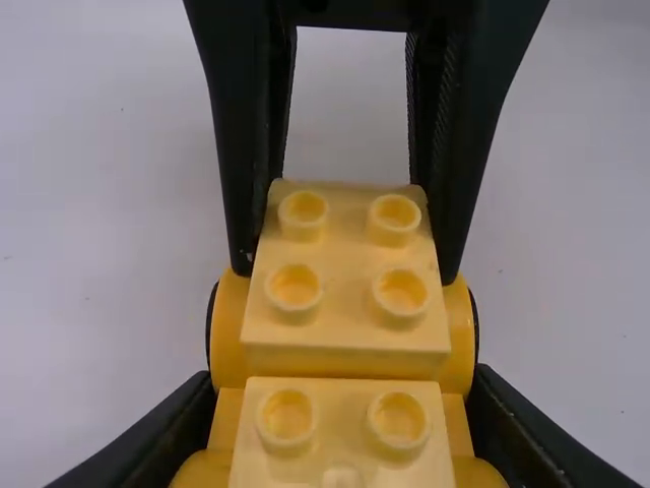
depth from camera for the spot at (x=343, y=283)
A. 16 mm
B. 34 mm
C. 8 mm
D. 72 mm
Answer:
D.
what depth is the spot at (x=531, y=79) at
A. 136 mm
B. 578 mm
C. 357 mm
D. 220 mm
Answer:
D.
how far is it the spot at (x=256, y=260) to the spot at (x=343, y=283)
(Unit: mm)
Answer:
17 mm
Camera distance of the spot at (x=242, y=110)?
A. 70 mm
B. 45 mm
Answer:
A.
